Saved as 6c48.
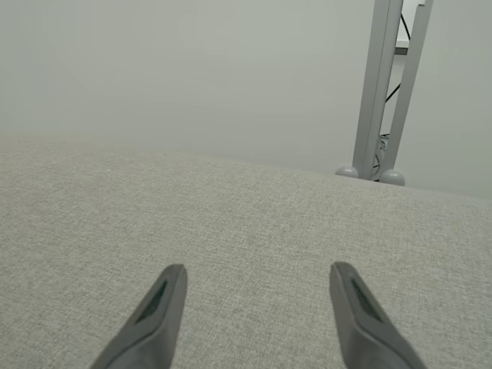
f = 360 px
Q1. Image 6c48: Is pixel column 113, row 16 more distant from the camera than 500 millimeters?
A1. yes

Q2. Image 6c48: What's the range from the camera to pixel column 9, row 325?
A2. That's 166 millimeters.

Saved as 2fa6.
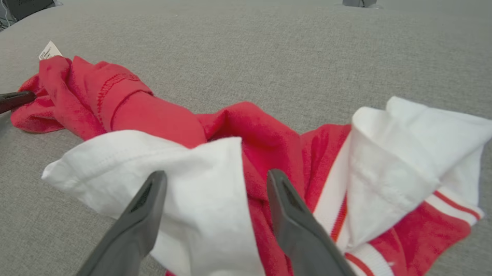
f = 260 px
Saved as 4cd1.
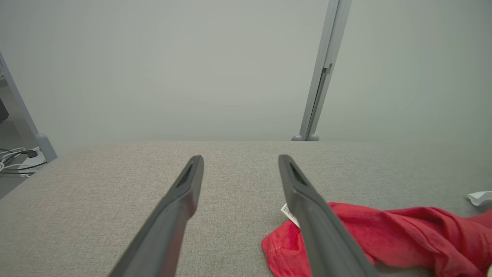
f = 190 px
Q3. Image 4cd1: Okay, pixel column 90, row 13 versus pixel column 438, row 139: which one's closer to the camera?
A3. Pixel column 90, row 13 sits closer.

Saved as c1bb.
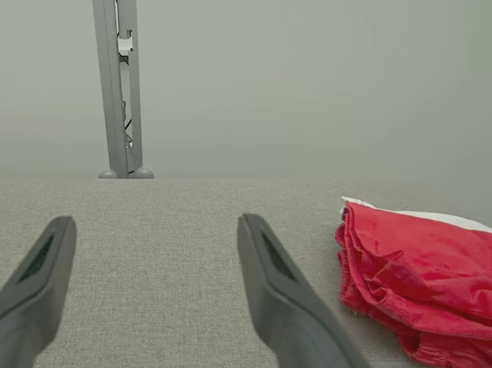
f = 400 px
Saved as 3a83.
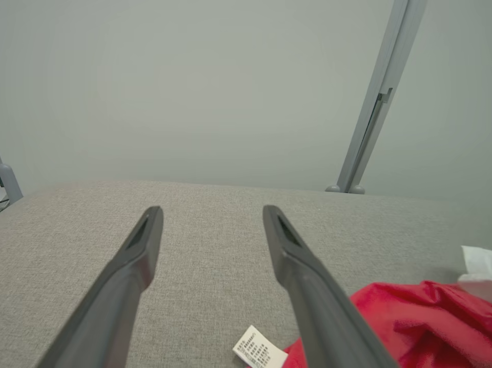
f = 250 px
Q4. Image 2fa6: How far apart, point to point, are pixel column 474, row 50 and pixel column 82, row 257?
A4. Roughly 352 millimeters.

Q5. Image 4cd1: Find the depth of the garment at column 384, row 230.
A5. Somewhere near 169 millimeters.

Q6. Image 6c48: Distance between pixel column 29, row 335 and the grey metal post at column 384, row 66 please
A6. That's roughly 527 millimeters.

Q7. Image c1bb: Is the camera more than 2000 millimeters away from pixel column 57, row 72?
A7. no

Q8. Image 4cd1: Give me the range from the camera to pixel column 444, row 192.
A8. Approximately 295 millimeters.

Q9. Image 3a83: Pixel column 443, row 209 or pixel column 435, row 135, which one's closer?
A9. It's pixel column 443, row 209.

